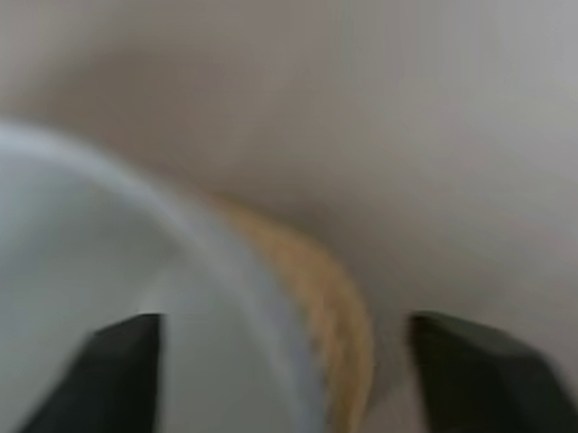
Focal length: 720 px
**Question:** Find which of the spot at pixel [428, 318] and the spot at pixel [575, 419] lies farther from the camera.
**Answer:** the spot at pixel [428, 318]

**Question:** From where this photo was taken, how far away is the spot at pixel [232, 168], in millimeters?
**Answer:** about 155 millimeters

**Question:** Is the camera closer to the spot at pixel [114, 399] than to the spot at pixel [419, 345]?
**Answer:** yes

